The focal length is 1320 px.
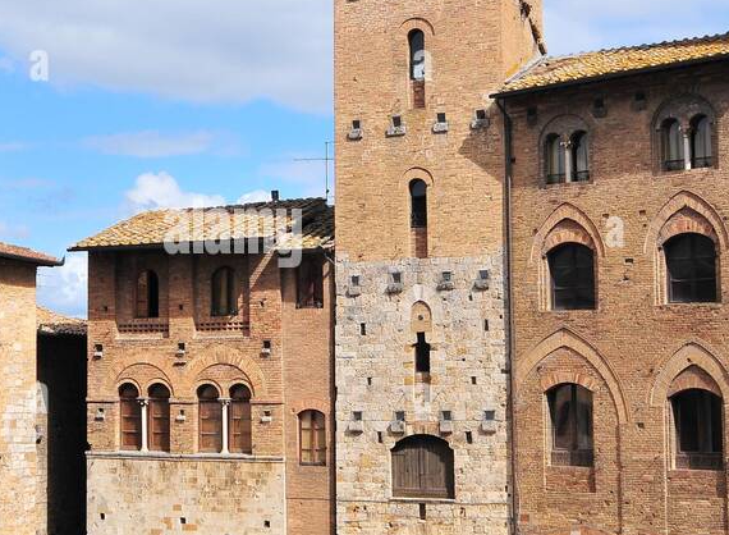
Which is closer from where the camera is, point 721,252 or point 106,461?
point 721,252

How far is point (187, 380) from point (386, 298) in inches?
225

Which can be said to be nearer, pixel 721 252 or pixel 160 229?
pixel 721 252

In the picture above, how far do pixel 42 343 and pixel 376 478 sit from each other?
37.1 ft

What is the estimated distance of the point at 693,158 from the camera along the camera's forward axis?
94.3 feet

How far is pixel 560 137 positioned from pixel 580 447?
22.7ft

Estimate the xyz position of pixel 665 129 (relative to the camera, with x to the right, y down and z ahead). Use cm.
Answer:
(639, -293, 2913)

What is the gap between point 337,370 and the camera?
3208cm

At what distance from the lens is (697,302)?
28.4m

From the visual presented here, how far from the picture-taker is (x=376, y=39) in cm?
3262

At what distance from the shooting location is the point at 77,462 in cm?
3781

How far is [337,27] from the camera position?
1302 inches

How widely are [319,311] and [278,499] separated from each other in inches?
186

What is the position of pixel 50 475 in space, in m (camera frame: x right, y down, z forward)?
(-8.79, 5.83, 36.35)

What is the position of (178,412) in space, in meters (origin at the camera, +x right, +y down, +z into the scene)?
(-4.72, 3.69, 33.25)

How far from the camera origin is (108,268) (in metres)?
34.4

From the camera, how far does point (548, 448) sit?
29.9 m

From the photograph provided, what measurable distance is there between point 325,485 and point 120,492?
18.3 feet

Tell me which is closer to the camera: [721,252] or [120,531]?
[721,252]

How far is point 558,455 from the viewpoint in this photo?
2992 centimetres

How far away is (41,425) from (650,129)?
18278 mm
